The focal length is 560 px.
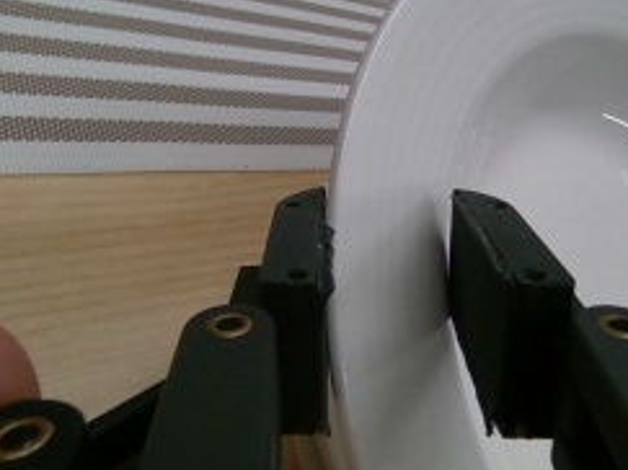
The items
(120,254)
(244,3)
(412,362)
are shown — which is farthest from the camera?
(244,3)

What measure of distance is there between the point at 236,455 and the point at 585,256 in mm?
147

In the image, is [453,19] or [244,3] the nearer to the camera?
[453,19]

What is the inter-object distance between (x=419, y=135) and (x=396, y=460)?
2.17 inches

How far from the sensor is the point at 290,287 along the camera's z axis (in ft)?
0.244

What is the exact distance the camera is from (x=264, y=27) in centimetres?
29.8

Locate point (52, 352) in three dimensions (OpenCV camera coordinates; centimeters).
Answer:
(-6.7, 3.0, 14.9)

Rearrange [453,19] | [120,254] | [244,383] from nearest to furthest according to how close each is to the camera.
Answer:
[244,383]
[453,19]
[120,254]

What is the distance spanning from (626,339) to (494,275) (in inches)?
0.73

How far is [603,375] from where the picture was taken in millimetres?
59

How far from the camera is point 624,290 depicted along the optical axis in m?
0.172

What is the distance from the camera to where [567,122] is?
167mm

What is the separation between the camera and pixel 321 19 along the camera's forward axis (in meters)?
0.335

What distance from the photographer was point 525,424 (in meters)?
0.078

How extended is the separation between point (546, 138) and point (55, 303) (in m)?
0.148

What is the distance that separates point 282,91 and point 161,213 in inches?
4.12

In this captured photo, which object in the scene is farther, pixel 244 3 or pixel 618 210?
pixel 244 3

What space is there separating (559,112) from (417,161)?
8.8cm

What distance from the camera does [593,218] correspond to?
0.559 ft

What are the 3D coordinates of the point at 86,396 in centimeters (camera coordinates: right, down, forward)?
(-5.7, 4.0, 14.6)

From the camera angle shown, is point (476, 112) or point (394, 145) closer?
point (394, 145)

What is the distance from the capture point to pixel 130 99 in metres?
0.217

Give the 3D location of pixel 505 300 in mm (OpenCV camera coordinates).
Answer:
(25, 9, 73)
